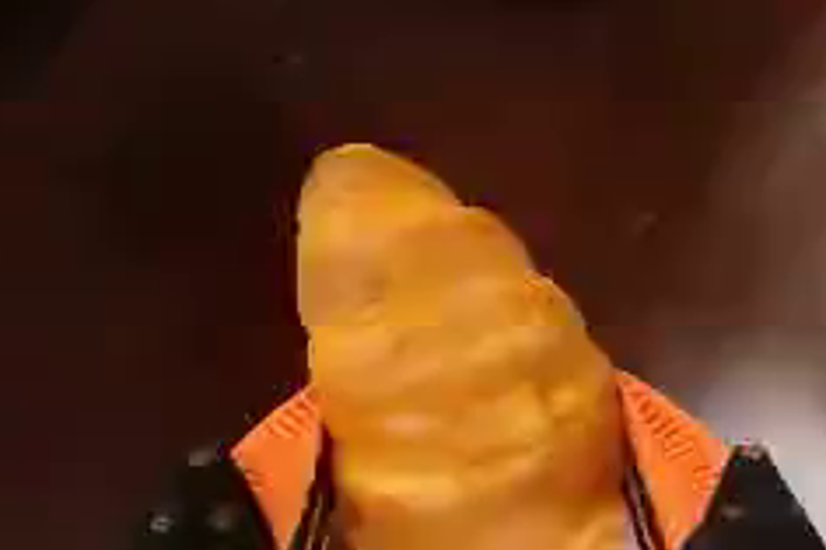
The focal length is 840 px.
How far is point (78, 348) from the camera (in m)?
0.245
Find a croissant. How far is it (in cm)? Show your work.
Location: (460, 380)
Opposite edges: (333, 466), (617, 405)
Span in the image = sqrt((617 - 333)^2 + (466 - 405)^2) = 290 px
True span: about 5.8 cm
Distance = focal length * true span / span in the image = 840 * 5.8 / 290 = 16.8 cm
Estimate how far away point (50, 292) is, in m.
0.242
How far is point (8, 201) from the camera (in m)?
0.238
